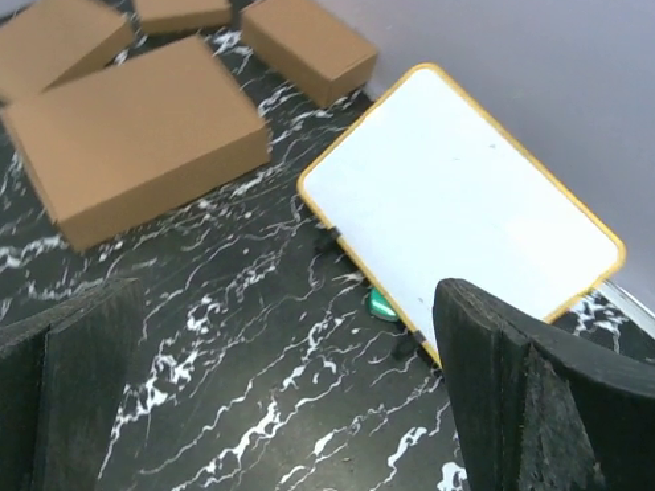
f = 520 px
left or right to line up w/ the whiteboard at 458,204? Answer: Right.
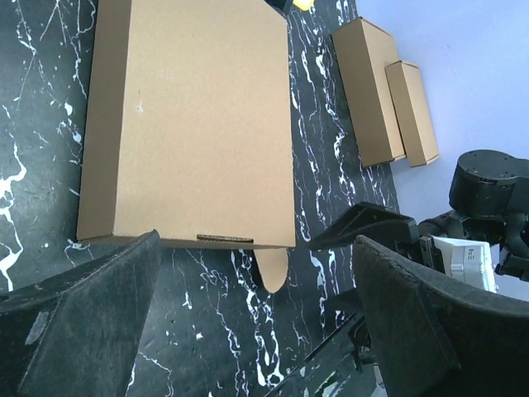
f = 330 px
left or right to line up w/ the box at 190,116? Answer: Left.
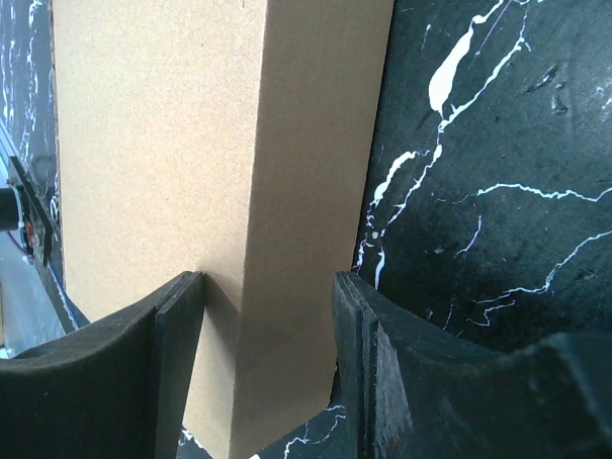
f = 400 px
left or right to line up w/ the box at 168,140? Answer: Left.
